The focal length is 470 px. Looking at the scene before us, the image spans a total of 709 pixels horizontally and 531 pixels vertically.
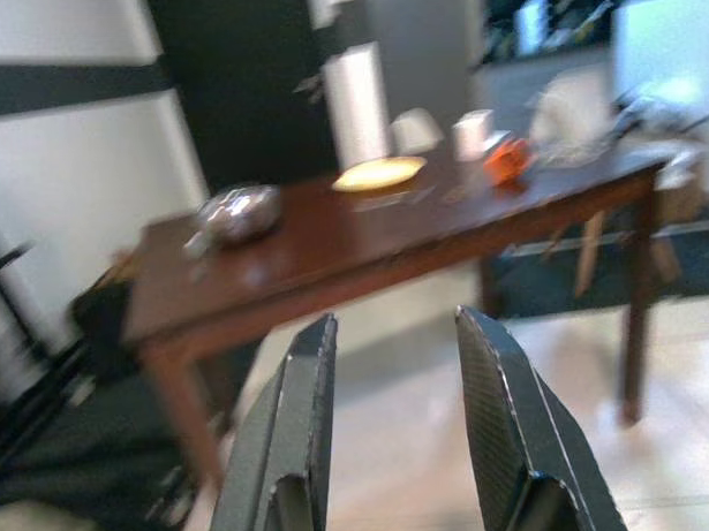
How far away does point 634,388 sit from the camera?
42.70 inches

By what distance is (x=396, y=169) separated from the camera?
1162 millimetres

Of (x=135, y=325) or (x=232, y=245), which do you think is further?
(x=232, y=245)

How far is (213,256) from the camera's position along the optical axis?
845 mm

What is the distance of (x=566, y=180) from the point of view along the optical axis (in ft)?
2.815

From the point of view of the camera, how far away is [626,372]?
42.65 inches

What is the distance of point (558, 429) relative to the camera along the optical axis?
0.074 m

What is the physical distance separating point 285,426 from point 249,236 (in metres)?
0.815

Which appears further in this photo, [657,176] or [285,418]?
[657,176]

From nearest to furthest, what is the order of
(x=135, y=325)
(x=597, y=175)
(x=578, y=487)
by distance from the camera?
(x=578, y=487)
(x=135, y=325)
(x=597, y=175)

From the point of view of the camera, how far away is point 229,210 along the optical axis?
2.847 ft

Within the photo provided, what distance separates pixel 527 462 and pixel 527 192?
2.747 ft

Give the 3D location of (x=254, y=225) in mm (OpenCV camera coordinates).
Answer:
(-186, -76, 867)

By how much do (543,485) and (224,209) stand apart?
2.811 ft

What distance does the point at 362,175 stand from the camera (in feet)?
3.807

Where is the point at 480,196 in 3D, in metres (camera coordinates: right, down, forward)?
(0.235, -0.130, 0.864)

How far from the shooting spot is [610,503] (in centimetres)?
6.4

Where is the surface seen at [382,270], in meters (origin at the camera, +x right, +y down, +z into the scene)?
(0.042, 0.006, 0.700)

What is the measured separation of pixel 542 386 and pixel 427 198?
845mm

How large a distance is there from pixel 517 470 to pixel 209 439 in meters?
0.734

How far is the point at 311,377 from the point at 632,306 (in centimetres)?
112.1

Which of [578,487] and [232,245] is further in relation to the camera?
[232,245]

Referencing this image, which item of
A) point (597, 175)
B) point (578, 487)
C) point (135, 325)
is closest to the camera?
point (578, 487)
